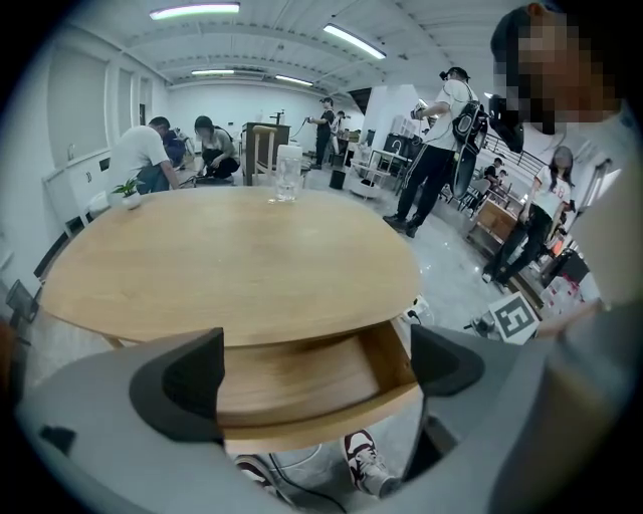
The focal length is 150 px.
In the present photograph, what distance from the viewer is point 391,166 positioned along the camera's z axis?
315.6 centimetres

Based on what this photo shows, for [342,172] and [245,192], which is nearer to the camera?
[245,192]

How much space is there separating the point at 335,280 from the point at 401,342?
0.564 feet

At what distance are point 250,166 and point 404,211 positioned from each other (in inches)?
70.78

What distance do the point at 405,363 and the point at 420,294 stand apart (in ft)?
2.662

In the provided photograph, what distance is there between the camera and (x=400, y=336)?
23.7 centimetres

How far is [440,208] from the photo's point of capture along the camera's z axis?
2525 mm

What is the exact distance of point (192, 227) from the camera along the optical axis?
0.260 metres

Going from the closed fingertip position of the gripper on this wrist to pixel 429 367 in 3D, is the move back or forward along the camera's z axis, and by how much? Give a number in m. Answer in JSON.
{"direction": "back", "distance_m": 0.033}

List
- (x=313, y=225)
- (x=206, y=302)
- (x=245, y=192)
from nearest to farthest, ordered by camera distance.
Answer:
(x=206, y=302)
(x=313, y=225)
(x=245, y=192)

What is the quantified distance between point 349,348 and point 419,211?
5.661ft

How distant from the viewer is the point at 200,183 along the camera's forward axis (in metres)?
1.335

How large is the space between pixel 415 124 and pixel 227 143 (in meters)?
5.860

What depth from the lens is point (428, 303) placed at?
81.9 centimetres

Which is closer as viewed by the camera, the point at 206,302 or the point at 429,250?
the point at 206,302

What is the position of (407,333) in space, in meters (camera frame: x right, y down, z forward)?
(0.430, 0.402, 0.647)

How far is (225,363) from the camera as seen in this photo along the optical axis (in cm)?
19.0

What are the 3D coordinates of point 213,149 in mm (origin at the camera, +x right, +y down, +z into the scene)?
(-1314, -1282, 1392)

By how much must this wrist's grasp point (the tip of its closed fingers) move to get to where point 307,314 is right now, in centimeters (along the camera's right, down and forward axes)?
(-2.5, 2.3, 7.0)

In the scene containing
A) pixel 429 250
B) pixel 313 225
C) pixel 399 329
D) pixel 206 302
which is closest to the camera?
pixel 206 302

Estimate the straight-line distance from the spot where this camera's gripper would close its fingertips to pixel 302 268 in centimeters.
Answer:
13.6

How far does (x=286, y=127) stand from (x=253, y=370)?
6.481 ft

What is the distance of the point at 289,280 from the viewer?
0.215 meters

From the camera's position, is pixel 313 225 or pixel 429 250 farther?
pixel 429 250

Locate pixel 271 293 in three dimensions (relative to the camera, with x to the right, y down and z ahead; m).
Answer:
(-0.066, 0.053, 0.192)

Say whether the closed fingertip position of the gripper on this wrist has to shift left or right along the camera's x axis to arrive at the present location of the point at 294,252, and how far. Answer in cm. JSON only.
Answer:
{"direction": "left", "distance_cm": 5.5}

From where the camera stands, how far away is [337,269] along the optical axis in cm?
25.1
